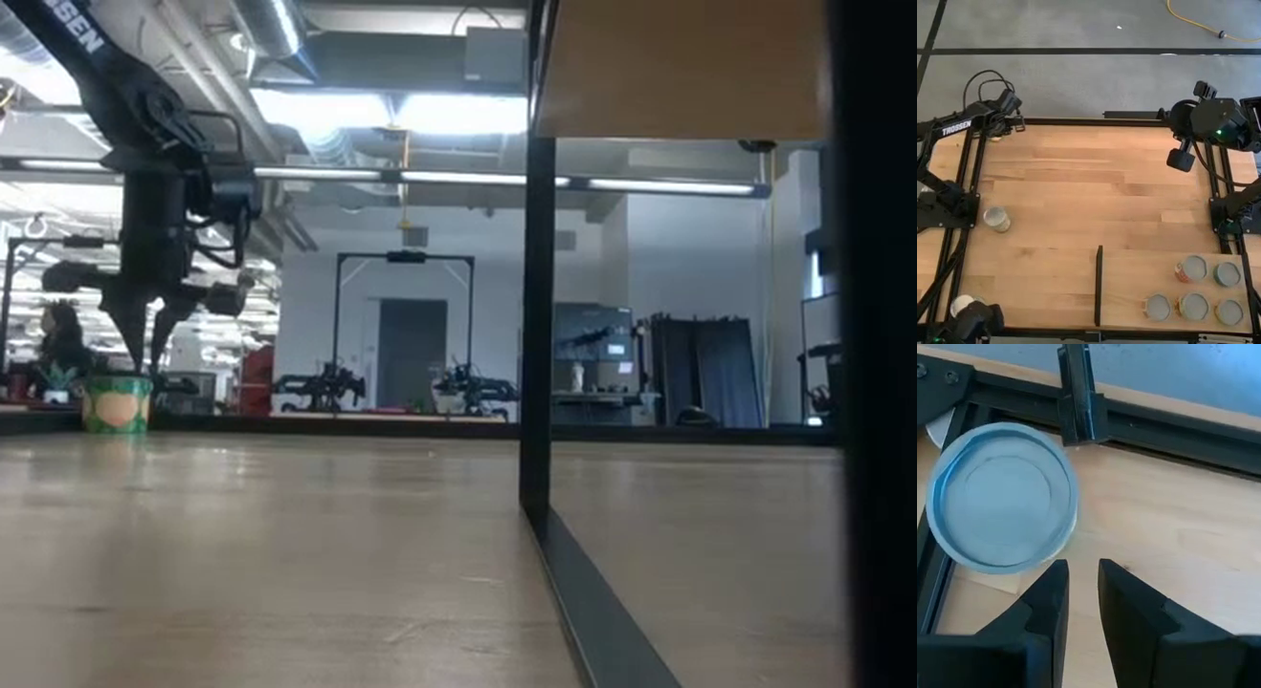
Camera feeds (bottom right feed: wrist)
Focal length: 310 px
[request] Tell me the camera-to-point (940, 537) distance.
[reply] 12.0cm
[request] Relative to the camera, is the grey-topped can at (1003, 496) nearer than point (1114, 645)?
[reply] no
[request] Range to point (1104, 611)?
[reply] 9.4cm
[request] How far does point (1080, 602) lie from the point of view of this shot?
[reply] 17.7cm
